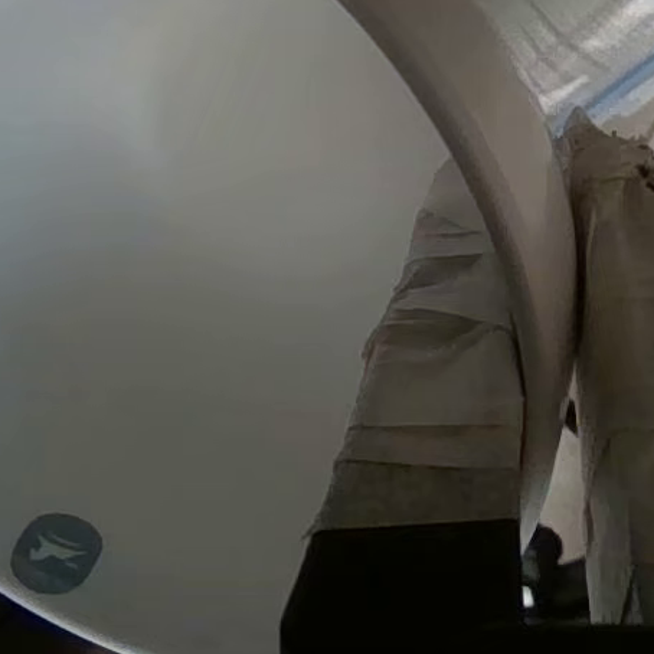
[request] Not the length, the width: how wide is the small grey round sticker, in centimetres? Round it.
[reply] 1 centimeter
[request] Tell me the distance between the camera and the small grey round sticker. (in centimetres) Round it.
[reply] 13 centimeters
